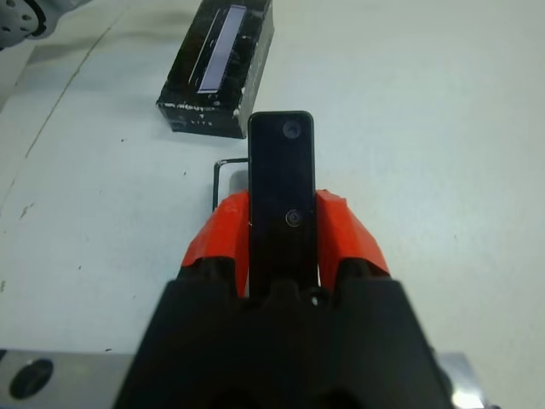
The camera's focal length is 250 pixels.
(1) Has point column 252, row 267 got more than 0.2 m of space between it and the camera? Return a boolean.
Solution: False
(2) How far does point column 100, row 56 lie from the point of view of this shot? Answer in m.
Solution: 0.211 m
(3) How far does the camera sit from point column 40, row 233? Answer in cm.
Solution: 15.7 cm
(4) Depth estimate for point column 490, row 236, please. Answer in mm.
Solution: 146 mm
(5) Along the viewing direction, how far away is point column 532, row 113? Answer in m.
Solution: 0.176 m
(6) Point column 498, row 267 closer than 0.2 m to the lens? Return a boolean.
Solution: True
